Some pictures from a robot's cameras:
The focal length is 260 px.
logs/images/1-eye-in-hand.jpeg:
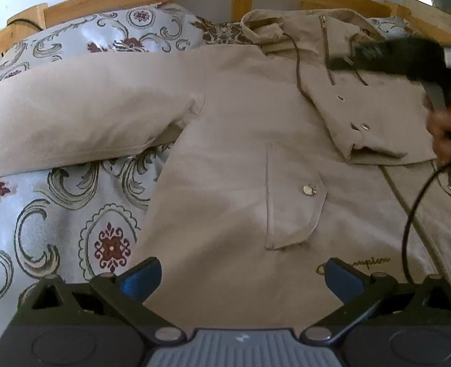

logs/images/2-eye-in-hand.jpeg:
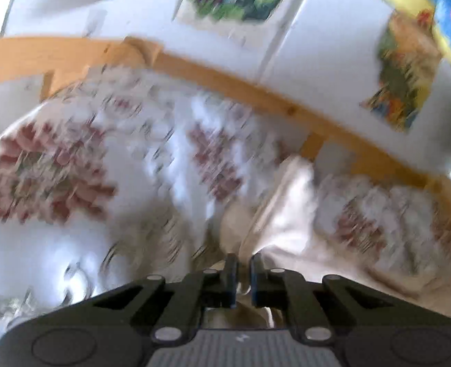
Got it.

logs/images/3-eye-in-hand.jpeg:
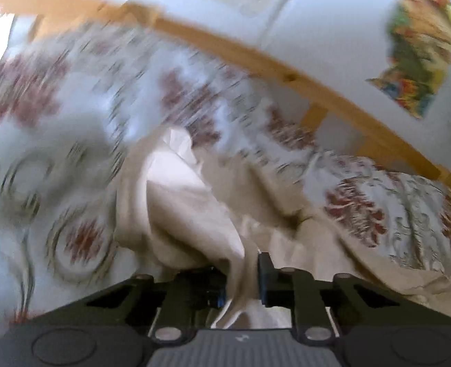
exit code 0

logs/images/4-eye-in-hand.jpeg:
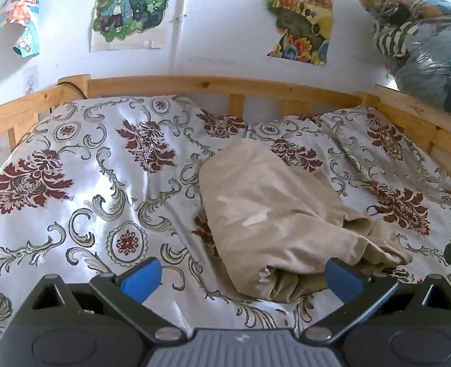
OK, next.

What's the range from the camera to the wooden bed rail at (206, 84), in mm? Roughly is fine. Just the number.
775
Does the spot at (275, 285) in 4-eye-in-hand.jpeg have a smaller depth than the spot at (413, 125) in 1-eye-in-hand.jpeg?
yes
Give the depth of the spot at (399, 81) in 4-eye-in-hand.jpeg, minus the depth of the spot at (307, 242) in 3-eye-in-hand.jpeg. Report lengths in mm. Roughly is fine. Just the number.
405
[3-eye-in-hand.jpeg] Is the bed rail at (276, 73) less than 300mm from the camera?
no
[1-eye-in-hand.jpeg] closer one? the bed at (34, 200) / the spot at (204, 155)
bed at (34, 200)
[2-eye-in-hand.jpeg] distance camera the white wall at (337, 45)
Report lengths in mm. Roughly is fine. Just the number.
628
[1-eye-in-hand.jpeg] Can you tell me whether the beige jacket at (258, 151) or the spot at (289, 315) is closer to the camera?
spot at (289, 315)
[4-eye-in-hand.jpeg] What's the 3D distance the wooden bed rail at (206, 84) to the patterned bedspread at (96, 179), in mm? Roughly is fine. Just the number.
494
